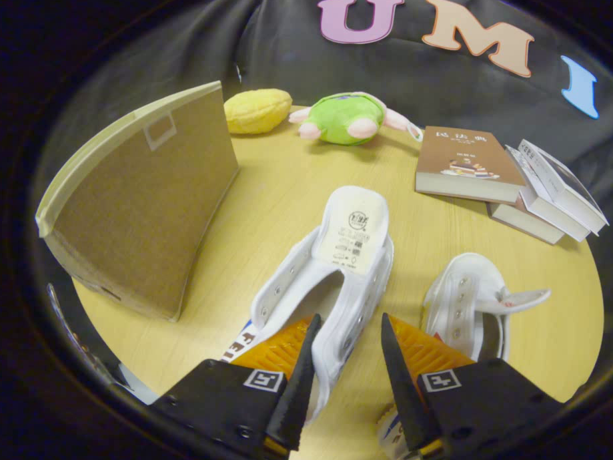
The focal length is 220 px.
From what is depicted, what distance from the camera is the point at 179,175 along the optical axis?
0.19 meters

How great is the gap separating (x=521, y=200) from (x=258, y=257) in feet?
1.29

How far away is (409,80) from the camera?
1.591 ft

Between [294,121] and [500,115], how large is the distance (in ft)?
2.03

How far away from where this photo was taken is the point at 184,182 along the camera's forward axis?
20.5 cm

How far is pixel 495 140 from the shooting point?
28.6cm

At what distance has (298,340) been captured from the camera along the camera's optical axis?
10.9 centimetres

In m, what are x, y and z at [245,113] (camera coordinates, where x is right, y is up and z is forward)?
(-0.140, 0.264, 0.373)

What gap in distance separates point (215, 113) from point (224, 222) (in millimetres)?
163

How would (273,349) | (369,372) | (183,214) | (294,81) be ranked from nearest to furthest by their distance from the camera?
(273,349) → (369,372) → (183,214) → (294,81)

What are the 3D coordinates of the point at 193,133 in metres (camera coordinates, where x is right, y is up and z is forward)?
(-0.132, 0.117, 0.195)

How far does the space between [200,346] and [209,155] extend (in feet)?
0.80

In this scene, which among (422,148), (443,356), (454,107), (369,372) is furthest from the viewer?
(454,107)

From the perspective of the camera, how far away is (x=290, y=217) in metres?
0.28

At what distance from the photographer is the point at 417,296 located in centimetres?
18.8

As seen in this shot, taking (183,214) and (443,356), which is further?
(183,214)

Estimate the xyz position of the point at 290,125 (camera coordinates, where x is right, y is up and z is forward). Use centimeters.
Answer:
(-5.0, 26.8, 44.4)

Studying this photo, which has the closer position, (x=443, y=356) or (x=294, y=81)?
(x=443, y=356)

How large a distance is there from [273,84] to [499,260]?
1003 mm

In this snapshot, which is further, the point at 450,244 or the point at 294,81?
the point at 294,81

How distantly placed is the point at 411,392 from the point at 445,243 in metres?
0.23

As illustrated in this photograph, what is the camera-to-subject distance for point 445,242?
22.8 cm

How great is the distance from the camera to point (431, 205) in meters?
0.27
